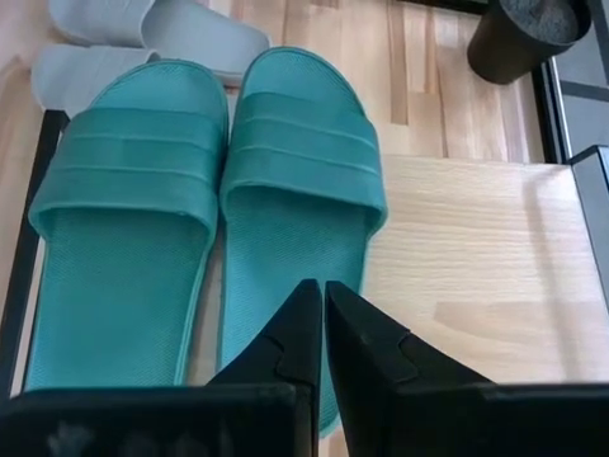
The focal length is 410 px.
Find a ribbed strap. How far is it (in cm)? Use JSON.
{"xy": [137, 156], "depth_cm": 23.6}
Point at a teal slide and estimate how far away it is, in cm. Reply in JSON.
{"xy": [303, 208], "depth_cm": 27.1}
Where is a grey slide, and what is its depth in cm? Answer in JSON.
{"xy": [174, 27], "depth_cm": 46.4}
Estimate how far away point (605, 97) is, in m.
1.778
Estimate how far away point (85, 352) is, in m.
0.226
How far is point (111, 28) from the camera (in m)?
0.436
